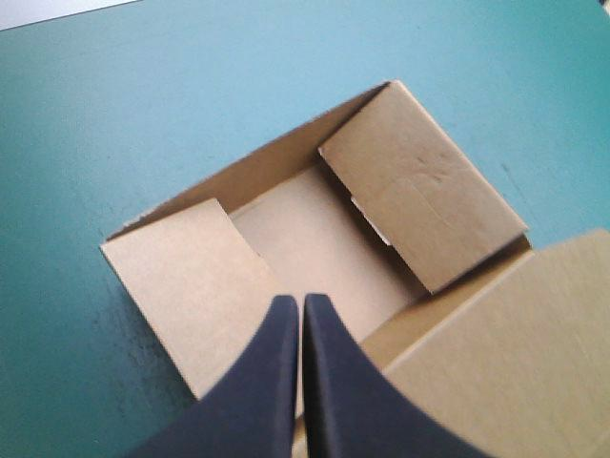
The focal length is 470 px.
far object the spot at <400, 327> vs the spot at <540, 45> = The spot at <540, 45>.
spatial distance the spot at <176, 155> to the spot at <316, 241> = 0.164 m.
direct distance the spot at <540, 45>–the spot at <396, 156> = 0.365 m.
